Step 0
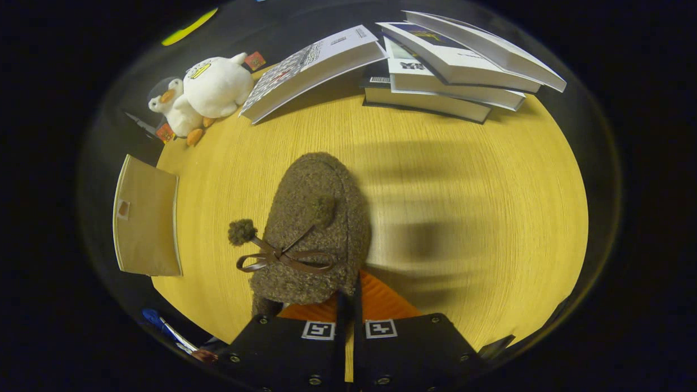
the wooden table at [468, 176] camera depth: 16.3 cm.
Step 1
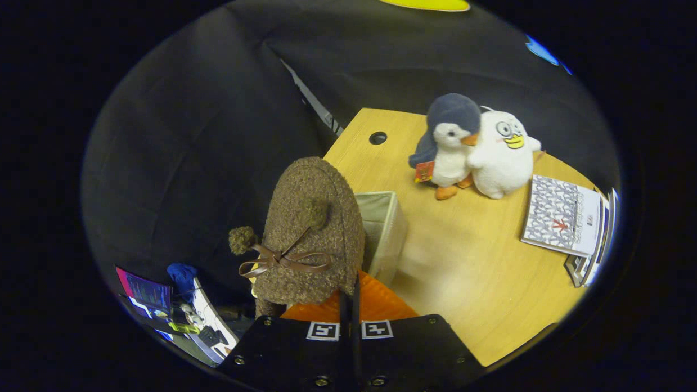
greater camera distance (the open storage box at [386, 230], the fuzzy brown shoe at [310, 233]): The open storage box.
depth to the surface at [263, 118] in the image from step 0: 26.4 cm.
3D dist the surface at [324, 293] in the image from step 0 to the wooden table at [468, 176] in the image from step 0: 18.0 cm.
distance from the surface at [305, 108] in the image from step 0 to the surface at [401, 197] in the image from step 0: 20.2 cm.
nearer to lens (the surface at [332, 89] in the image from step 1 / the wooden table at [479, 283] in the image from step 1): The wooden table at [479, 283] in the image from step 1.
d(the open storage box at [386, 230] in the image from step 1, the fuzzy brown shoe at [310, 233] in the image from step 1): 12.7 cm.
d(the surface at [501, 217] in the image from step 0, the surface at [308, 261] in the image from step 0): 19.1 cm.
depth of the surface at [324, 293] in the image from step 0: 9.8 cm.
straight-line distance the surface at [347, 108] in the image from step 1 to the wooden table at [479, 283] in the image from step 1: 88.5 cm.
